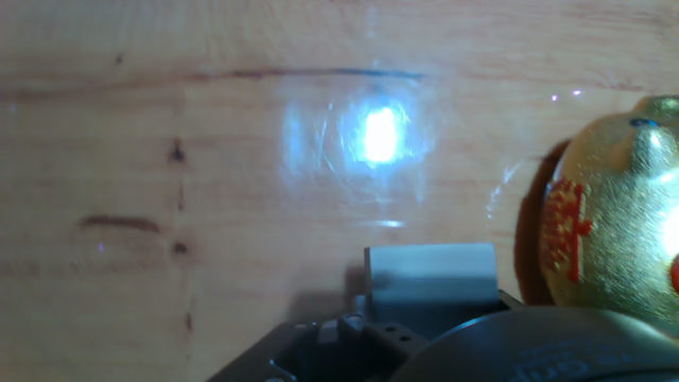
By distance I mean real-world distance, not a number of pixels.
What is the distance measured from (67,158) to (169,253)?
10.6 cm

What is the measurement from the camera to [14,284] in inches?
14.37

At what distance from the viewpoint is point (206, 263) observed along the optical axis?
0.365m

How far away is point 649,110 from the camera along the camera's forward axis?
298 millimetres

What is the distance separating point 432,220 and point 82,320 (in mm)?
276

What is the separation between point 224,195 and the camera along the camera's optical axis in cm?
36.6

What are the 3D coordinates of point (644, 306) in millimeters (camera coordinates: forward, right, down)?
(255, 158, 60)

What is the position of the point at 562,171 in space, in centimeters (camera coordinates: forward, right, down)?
(31.0, 14.0, -1.4)

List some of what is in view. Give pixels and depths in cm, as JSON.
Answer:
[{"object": "bright glare", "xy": [377, 136], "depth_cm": 36.7}, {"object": "piggy bank", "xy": [621, 224], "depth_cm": 26.0}]

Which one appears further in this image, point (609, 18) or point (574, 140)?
point (609, 18)

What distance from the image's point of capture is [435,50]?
1.210ft

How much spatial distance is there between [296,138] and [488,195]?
0.153 meters

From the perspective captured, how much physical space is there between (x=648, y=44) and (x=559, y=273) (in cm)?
20.6

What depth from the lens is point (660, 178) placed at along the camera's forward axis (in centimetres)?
25.4

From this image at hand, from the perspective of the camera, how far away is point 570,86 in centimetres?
36.8

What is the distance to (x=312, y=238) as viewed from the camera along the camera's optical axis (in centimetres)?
36.5
